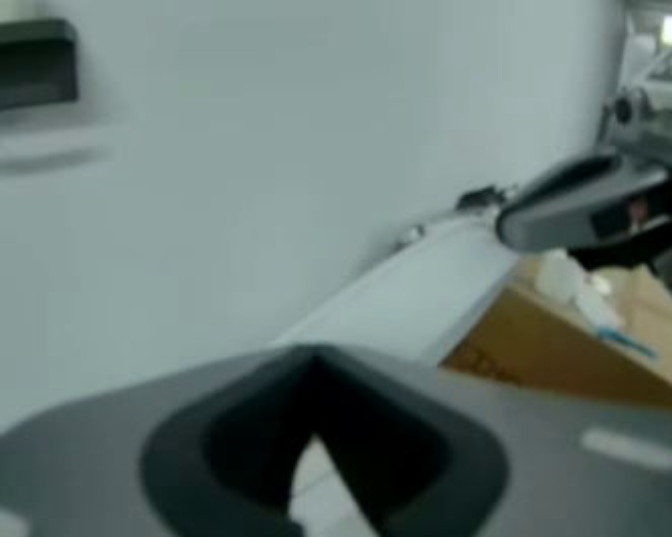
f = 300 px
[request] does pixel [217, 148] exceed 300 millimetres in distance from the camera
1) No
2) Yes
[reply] 2) Yes
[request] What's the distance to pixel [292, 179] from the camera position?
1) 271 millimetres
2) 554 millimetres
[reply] 2) 554 millimetres
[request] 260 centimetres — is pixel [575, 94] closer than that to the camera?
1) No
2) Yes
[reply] 2) Yes
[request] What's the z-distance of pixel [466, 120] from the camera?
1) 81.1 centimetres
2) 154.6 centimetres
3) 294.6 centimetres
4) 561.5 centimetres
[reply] 1) 81.1 centimetres
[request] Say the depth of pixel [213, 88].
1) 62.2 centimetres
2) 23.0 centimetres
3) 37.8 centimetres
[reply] 3) 37.8 centimetres
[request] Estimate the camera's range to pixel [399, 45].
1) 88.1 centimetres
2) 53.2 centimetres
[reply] 2) 53.2 centimetres
